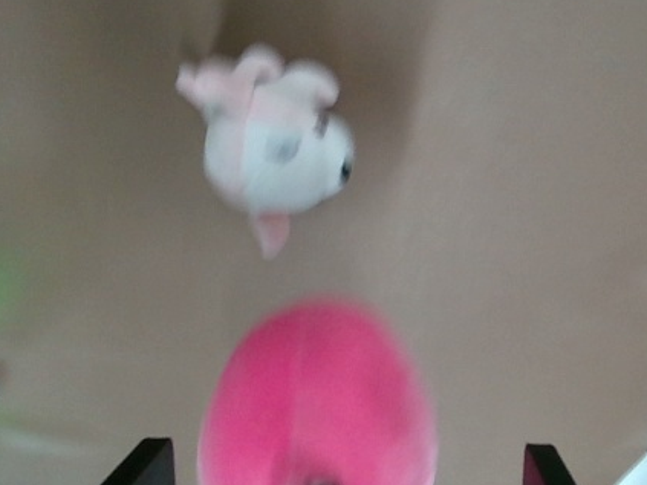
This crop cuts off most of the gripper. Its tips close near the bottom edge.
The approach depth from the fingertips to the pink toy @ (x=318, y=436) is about 4.7 in.
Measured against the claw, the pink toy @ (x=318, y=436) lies left.
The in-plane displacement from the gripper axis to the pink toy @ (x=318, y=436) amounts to 0.9 in left and 1.4 in down.
